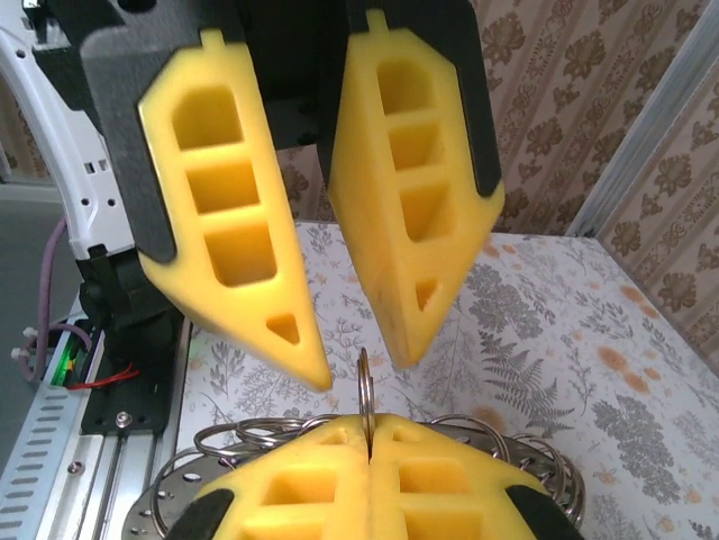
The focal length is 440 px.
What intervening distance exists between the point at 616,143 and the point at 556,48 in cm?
23.6

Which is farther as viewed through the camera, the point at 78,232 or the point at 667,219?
the point at 667,219

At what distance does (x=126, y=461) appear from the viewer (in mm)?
381

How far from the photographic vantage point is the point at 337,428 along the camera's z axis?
8.3 centimetres

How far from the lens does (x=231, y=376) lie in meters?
0.46

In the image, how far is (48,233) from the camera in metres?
0.56

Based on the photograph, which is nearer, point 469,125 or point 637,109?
point 469,125

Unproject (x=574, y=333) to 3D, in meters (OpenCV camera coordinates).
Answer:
(0.302, 0.091, 0.622)

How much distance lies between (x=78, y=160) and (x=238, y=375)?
0.827 feet

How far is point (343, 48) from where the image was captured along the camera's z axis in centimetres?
8.7

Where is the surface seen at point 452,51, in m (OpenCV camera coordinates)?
(0.018, -0.043, 0.085)

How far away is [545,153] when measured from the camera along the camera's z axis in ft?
2.54

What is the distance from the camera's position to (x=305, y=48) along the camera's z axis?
103 mm

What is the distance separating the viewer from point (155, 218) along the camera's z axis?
7.3 cm

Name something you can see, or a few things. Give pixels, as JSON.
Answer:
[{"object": "silvery metal keyring", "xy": [365, 388]}]

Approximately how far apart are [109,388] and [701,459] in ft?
2.13

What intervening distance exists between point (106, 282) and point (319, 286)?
0.921 ft

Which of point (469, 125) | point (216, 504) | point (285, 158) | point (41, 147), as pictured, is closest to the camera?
point (216, 504)
